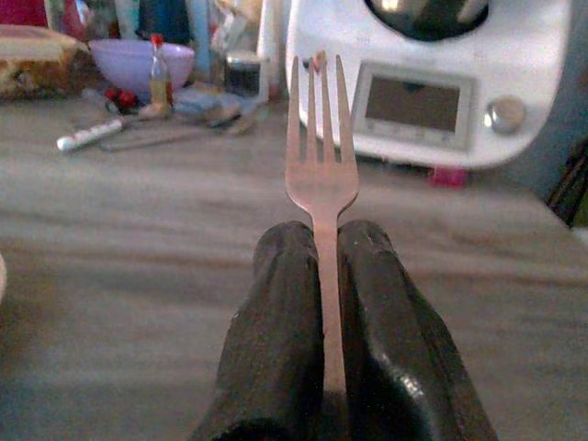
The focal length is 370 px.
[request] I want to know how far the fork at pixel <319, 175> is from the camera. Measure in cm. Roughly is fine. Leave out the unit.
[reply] 12
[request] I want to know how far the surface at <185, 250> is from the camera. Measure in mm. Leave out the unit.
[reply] 228
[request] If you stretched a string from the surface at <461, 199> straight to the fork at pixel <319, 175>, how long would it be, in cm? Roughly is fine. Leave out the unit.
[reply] 27
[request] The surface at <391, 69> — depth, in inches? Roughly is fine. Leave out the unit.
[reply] 15
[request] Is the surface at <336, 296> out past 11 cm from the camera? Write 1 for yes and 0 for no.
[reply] 0
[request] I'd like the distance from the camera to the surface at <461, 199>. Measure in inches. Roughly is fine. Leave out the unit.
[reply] 14
